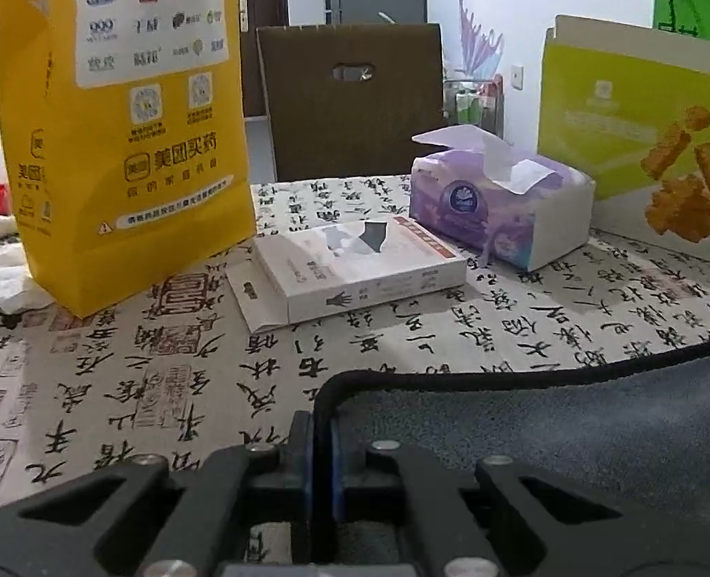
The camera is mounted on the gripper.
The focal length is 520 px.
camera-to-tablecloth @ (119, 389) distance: 10.3in.
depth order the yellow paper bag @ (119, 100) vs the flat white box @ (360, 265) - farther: The flat white box.
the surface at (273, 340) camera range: 11.9in.
